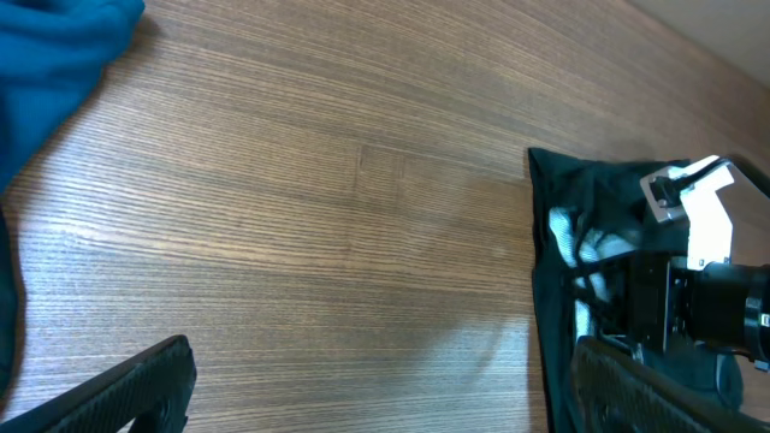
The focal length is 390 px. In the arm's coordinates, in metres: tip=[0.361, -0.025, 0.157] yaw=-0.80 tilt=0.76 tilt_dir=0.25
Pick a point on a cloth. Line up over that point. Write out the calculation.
Cloth: pixel (65, 36)
Spot straight below the gripper: (268, 313)
Error right in the image: about -0.114 m
Error up in the image: about 0.138 m
Image right, in the arm's axes = (cos(yaw), sin(yaw)) = (cos(-0.80), sin(-0.80)) = (0.697, -0.717)
Image up, in the arm's axes = (-sin(yaw), cos(yaw)) = (0.717, 0.697)
Move = error right * image right + error up * image up = -0.114 * (0.697, -0.717) + 0.138 * (0.717, 0.697) = (0.019, 0.178) m
Goal = tip + move = (0.361, -0.025) + (0.019, 0.178) = (0.380, 0.153) m
Length of the move = sqrt(0.019^2 + 0.178^2) = 0.179 m
Already lined up (within 0.02 m)? 0.179 >= 0.02, so no
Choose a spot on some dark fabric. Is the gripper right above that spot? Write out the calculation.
Dark fabric: pixel (590, 187)
Spot straight below the gripper: (268, 313)
Error right in the image: about 0.305 m
Error up in the image: about 0.120 m
Image right, in the arm's axes = (cos(yaw), sin(yaw)) = (cos(-0.80), sin(-0.80)) = (0.697, -0.717)
Image up, in the arm's axes = (-sin(yaw), cos(yaw)) = (0.717, 0.697)
Move = error right * image right + error up * image up = 0.305 * (0.697, -0.717) + 0.120 * (0.717, 0.697) = (0.299, -0.135) m
Goal = tip + move = (0.361, -0.025) + (0.299, -0.135) = (0.660, -0.160) m
Length of the move = sqrt(0.299^2 + (-0.135)^2) = 0.328 m
Lined up (within 0.02 m)? 0.328 >= 0.02, so no
